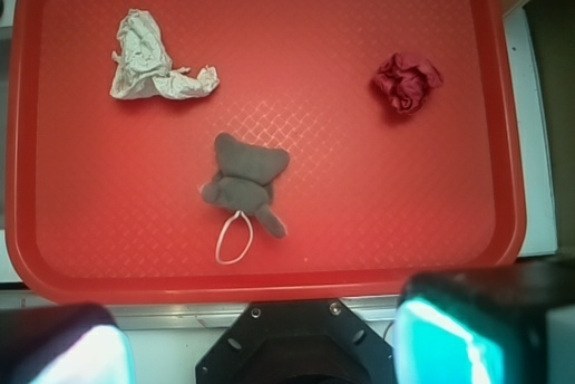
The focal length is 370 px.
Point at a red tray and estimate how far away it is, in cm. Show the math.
Location: (264, 270)
Edge pixels: (8, 126), (513, 107)
Apparent size = √((513 − 8)² + (126 − 107)²) = 505 px
Physical size ≈ 40.5 cm
Depth = focal length × physical size ÷ apparent size = 370 × 40.5 ÷ 505 = 29.7 cm
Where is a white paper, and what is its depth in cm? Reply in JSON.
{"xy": [154, 63], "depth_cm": 25.4}
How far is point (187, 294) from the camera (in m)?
0.28
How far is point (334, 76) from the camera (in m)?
0.30
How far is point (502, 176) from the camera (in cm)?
29.1
